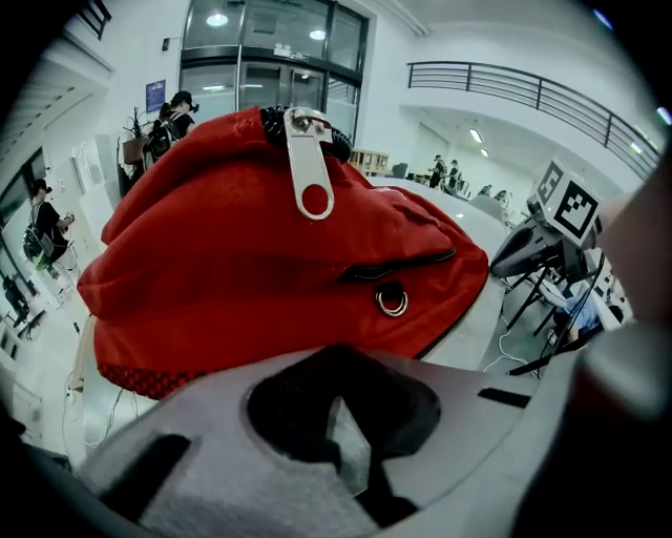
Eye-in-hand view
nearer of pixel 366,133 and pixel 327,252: Pixel 327,252
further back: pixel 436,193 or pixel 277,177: Pixel 436,193
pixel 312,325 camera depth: 85 millimeters
